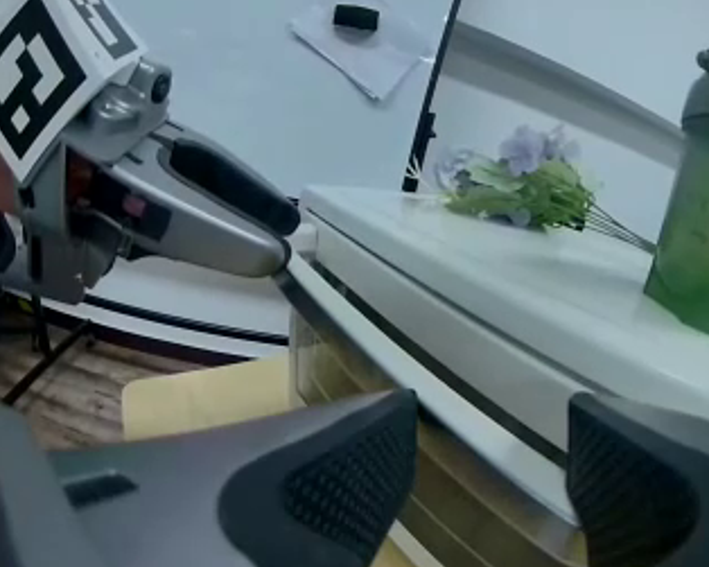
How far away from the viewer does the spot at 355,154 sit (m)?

Around 0.897 m.

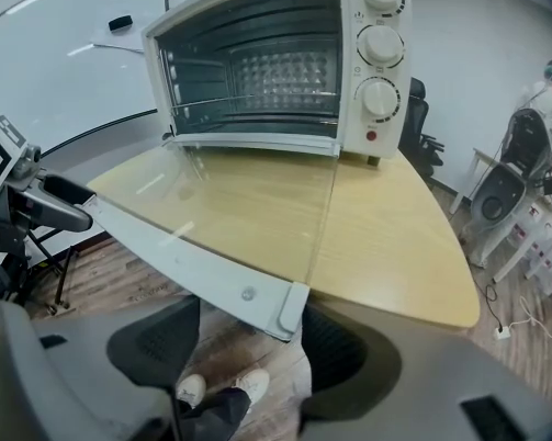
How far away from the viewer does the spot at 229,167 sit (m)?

Around 0.218 m.

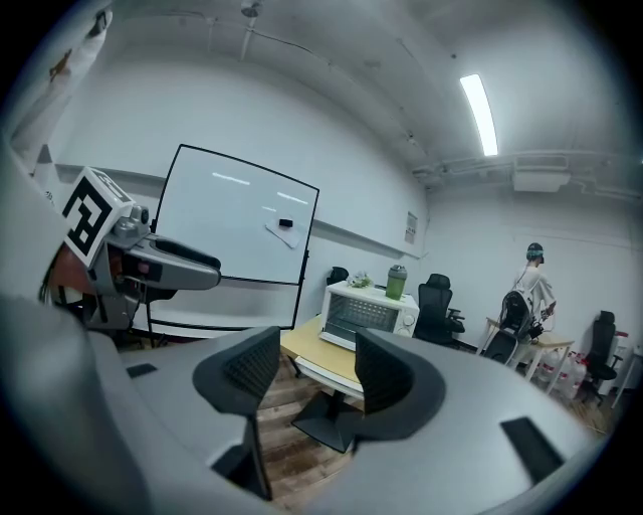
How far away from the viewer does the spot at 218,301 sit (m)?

Around 1.218 m.

